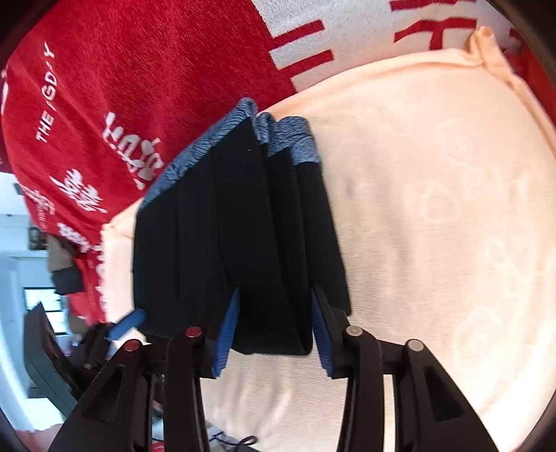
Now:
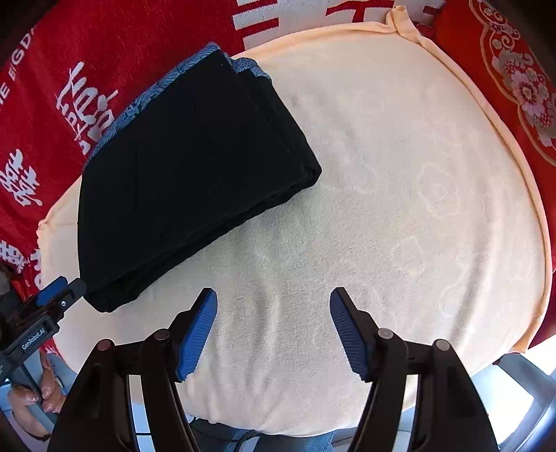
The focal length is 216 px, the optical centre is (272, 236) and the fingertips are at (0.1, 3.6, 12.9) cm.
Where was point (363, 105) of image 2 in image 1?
[434, 207]
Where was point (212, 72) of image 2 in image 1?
[240, 151]
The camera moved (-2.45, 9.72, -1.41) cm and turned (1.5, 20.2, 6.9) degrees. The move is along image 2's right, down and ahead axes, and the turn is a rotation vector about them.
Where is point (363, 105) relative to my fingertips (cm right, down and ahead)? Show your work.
In image 1: (434, 207)
Lens distortion: too large to triangulate
Depth ≈ 16.2 cm
Right of the camera ≈ 8.5 cm
Down from the camera ≈ -12.4 cm
From the fingertips = (right, down, depth) - fingertips = (8.5, -12.4, 16.2) - (0.1, 3.6, 12.9) = (8.4, -16.0, 3.3) cm
Between the fingers? no
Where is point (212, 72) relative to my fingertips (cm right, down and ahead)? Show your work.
In image 1: (240, 151)
Lens distortion: too large to triangulate
Depth ≈ 14.5 cm
Right of the camera ≈ -5.4 cm
Down from the camera ≈ -14.7 cm
From the fingertips = (right, down, depth) - fingertips = (-5.4, -14.7, 14.5) - (0.1, 3.6, 12.9) = (-5.5, -18.3, 1.6) cm
Between the fingers? no
